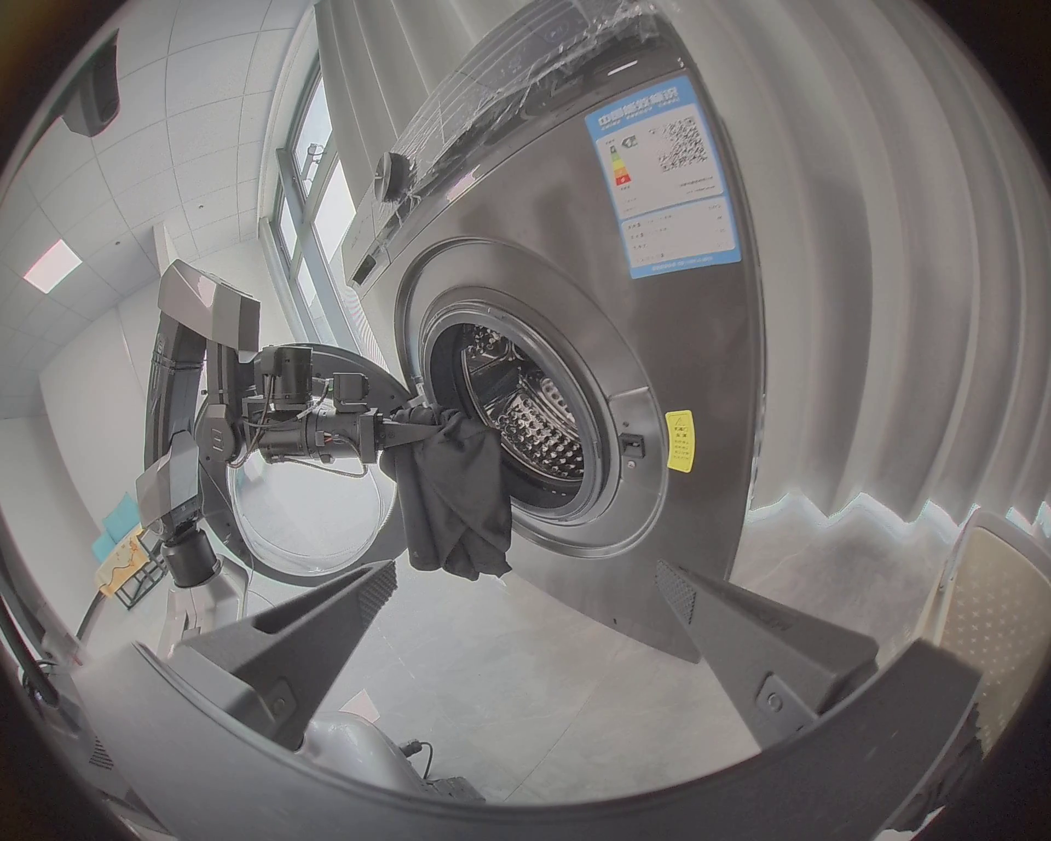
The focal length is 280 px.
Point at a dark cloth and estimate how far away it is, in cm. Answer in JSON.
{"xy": [454, 497], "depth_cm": 32.6}
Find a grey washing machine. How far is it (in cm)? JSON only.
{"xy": [552, 267], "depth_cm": 19.7}
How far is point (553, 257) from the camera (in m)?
0.191
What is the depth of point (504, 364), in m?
0.678
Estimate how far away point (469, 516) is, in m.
0.331
